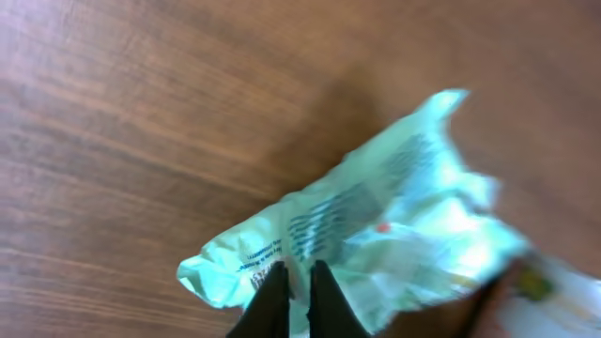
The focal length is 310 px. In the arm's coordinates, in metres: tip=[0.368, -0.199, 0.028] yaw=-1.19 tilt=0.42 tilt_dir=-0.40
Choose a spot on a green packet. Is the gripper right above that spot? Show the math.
Green packet: at (392, 219)
Where the gripper would land: (288, 261)
Offset right in the image ~ 0.033 m
Offset up in the image ~ 0.016 m
Image right, in the arm's axes = (cos(yaw), sin(yaw)) = (cos(-1.19), sin(-1.19)) = (0.372, -0.928)
Image up, in the arm's axes = (-sin(yaw), cos(yaw)) = (0.928, 0.372)
Move = offset right * image right + offset up * image up = 0.033 * (0.372, -0.928) + 0.016 * (0.928, 0.372) = (0.027, -0.025) m
New position = tip + move = (0.368, -0.199) + (0.027, -0.025) = (0.395, -0.224) m
Length of the move = sqrt(0.027**2 + (-0.025)**2) = 0.037 m
Lined up (within 0.02 m)? 0.037 >= 0.02, so no
